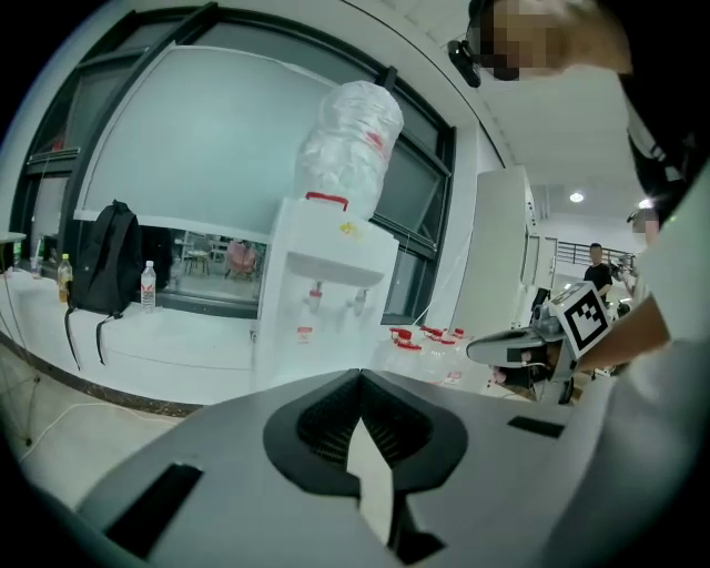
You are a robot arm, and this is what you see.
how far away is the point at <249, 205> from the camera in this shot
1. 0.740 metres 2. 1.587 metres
1.
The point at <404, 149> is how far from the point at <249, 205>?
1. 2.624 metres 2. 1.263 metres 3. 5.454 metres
2.
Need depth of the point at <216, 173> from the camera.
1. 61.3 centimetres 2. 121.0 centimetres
1.
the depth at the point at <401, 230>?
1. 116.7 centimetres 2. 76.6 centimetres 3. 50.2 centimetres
1.
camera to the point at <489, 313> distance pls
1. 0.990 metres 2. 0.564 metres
1.
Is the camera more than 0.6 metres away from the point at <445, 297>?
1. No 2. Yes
2.
